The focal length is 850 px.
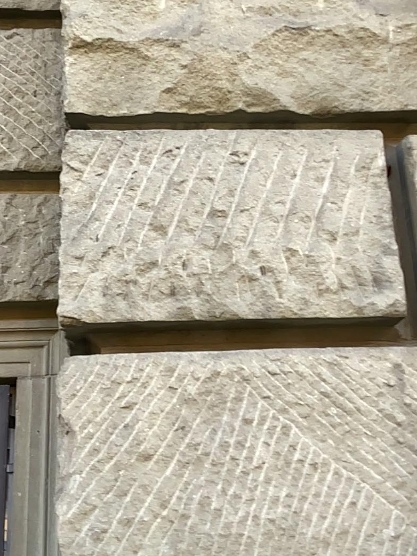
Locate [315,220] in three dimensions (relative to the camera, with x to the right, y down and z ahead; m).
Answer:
(0.23, -0.12, 1.82)

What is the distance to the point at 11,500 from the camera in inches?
81.7

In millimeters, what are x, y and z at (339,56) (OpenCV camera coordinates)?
(314, -530, 1995)

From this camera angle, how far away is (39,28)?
7.75 ft

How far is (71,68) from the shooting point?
193 cm

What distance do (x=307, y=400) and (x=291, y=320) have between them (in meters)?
0.19

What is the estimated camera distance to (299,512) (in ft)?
5.43

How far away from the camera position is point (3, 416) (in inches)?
85.4

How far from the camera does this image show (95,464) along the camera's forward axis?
1.64 meters

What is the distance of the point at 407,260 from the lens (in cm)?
185

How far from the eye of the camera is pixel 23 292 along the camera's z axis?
215 cm

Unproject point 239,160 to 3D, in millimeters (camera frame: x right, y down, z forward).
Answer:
(68, -259, 1855)

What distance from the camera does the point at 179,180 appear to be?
183cm

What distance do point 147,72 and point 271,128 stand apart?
318 millimetres
